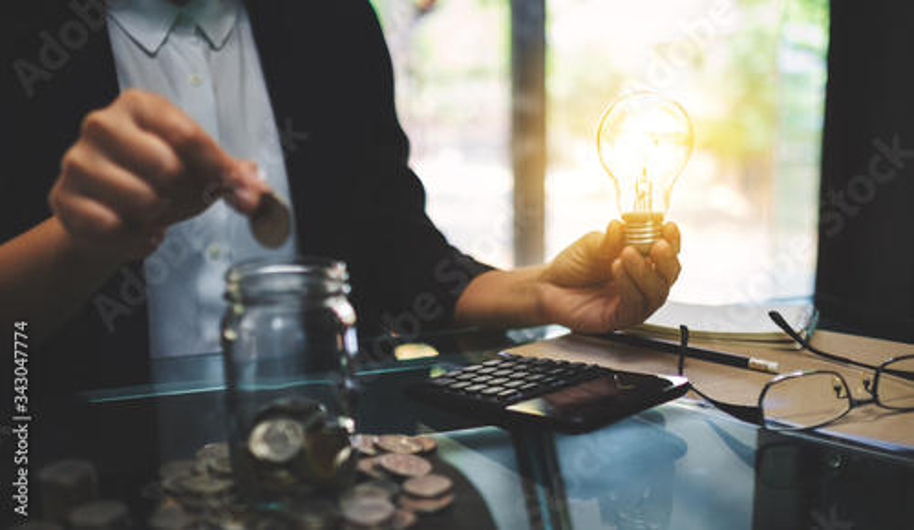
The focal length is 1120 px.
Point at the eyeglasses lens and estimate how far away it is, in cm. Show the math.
Pixel: (805, 401)
Edges: (763, 412), (847, 392)
Apparent size = sqrt((847 - 763)^2 + (412 - 392)^2) = 86 px
True size: about 4.9 cm
Distance from the camera = focal length * true size / apparent size = 1120 * 4.9 / 86 = 63.8 cm
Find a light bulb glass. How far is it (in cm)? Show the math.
Pixel: (644, 159)
Edges: (642, 253), (646, 92)
Apparent size = sqrt((646 - 642)^2 + (253 - 92)^2) = 161 px
True size: about 11.3 cm
Distance from the camera = focal length * true size / apparent size = 1120 * 11.3 / 161 = 78.6 cm
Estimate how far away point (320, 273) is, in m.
0.549
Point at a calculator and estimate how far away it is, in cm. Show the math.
Pixel: (543, 392)
Edges: (408, 392), (682, 392)
Apparent size = 682 - 408 = 274 px
True size: about 15.6 cm
Distance from the camera = focal length * true size / apparent size = 1120 * 15.6 / 274 = 63.8 cm
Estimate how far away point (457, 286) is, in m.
0.920
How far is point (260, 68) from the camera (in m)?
1.019
